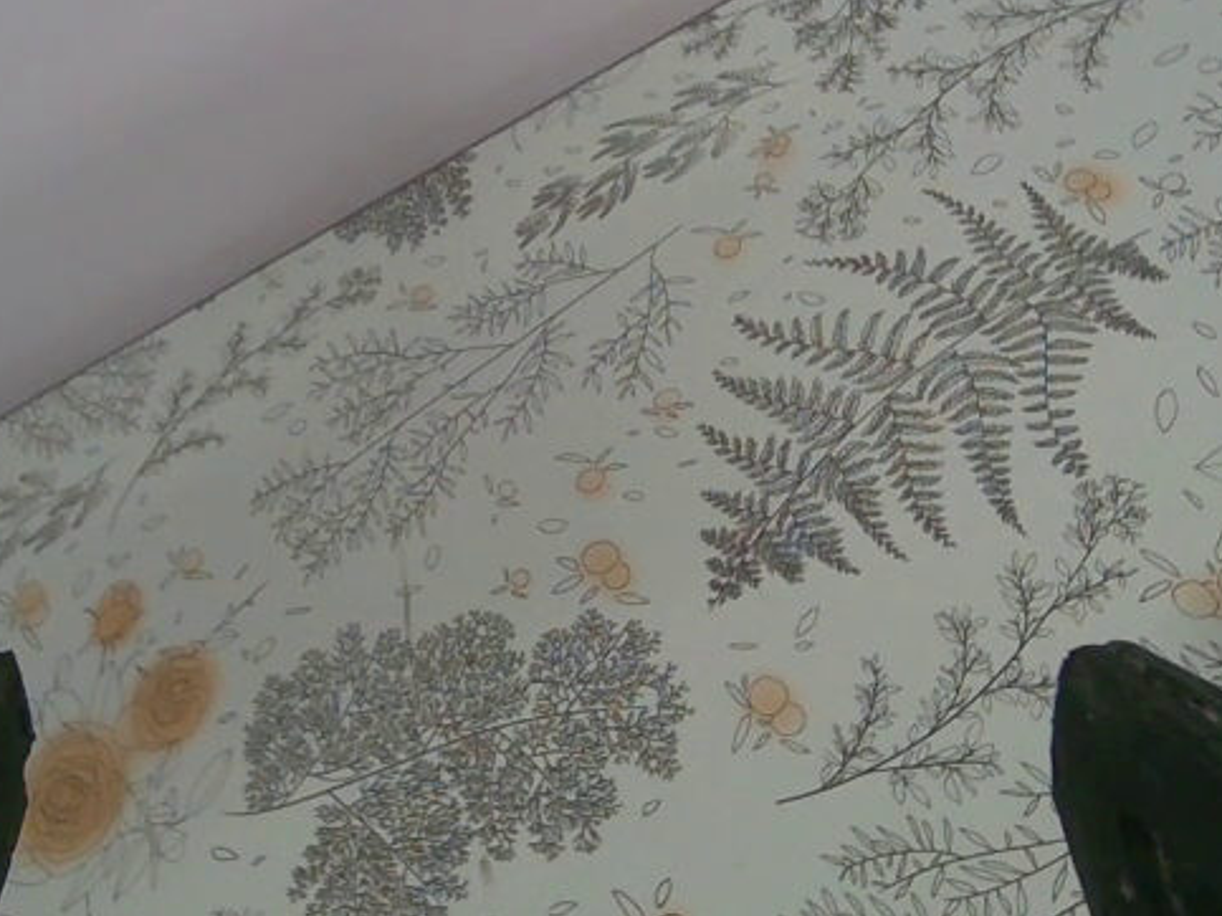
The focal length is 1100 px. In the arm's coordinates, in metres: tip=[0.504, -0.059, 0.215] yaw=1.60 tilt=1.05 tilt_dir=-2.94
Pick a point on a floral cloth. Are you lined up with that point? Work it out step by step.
Floral cloth: pixel (987, 327)
Spot straight below the gripper: (799, 912)
Error right in the picture ~ 0.075 m
Error up in the picture ~ 0.145 m
Picture right, in the arm's axes = (cos(yaw), sin(yaw)) = (cos(1.60), sin(1.60)) = (-0.029, 1.000)
Picture up, in the arm's axes = (-sin(yaw), cos(yaw)) = (-1.000, -0.029)
Move = error right * picture right + error up * picture up = 0.075 * (-0.029, 1.000) + 0.145 * (-1.000, -0.029) = (-0.147, 0.071) m
Goal = tip + move = (0.504, -0.059) + (-0.147, 0.071) = (0.357, 0.012) m
Length of the move = sqrt((-0.147)**2 + 0.071**2) = 0.163 m
Lined up (within 0.02 m)? 0.163 >= 0.02, so no
